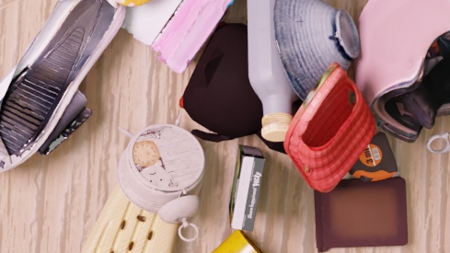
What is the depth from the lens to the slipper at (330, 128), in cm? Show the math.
Edge pixels: (359, 90), (299, 173)
True span across the line of sight ≈ 11.0 cm
Span in pixels = √((359 - 299)² + (173 - 90)²) = 102 px
Focal length ≈ 840 px
Depth = focal length · true span / span in pixels = 840 · 11.0 / 102 = 90.6 cm
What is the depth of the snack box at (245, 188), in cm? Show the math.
Edge pixels: (253, 146), (238, 230)
True span across the line of sight ≈ 10.0 cm
Span in pixels = √((253 - 238)² + (230 - 146)²) = 85 px
Depth = focal length · true span / span in pixels = 840 · 10.0 / 85 = 98.8 cm
